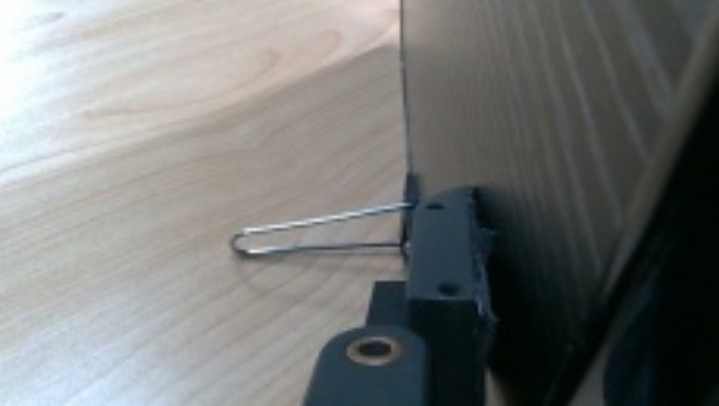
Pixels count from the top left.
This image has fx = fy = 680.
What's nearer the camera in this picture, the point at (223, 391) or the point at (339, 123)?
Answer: The point at (223, 391) is in front.
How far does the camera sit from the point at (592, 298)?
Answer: Roughly 58 mm from the viewpoint.
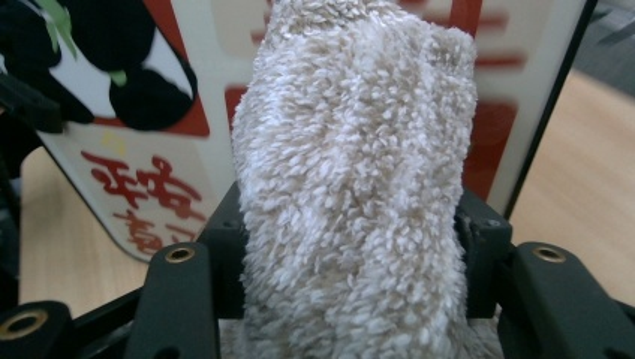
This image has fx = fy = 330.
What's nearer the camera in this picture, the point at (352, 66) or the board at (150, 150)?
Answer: The point at (352, 66) is in front.
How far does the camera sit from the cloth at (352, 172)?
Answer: Roughly 70 mm from the viewpoint.
